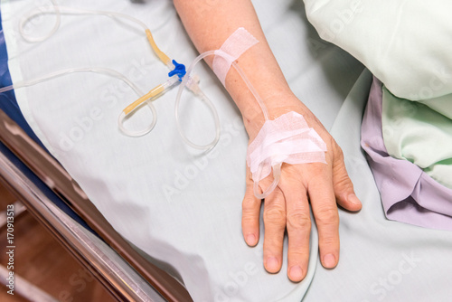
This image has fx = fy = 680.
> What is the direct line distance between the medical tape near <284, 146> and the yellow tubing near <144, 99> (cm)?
Roughly 17.8 cm.
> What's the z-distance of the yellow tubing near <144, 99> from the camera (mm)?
Roughly 772 mm.
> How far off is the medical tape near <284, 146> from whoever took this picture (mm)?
Roughly 696 mm.
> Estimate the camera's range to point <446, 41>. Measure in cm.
Roughly 62.4 cm.
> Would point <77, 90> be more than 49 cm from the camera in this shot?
Yes.
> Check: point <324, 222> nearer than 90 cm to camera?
Yes.
